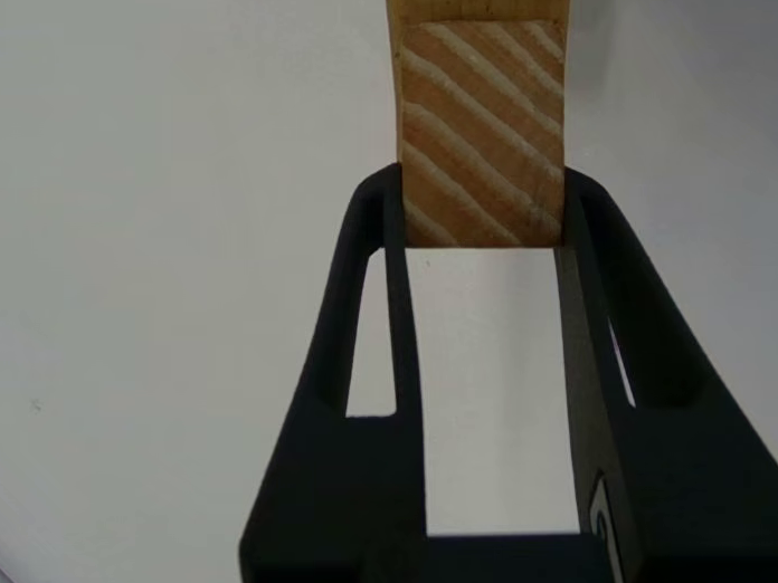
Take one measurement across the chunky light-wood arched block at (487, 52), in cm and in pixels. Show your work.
Real size ~ 2.4 cm
Edge pixels: (392, 51), (565, 54)
Size in pixels = sqrt((565 - 392)**2 + (54 - 51)**2) = 173 px
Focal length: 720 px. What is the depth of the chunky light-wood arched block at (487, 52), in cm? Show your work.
Depth = focal length * real size / size in pixels = 720 * 2.4 / 173 = 10.0 cm
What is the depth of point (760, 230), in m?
0.18
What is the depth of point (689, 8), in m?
0.15
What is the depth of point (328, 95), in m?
0.18
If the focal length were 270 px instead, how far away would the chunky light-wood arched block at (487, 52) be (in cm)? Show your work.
Depth = focal length * real size / size in pixels = 270 * 2.4 / 173 = 3.7 cm
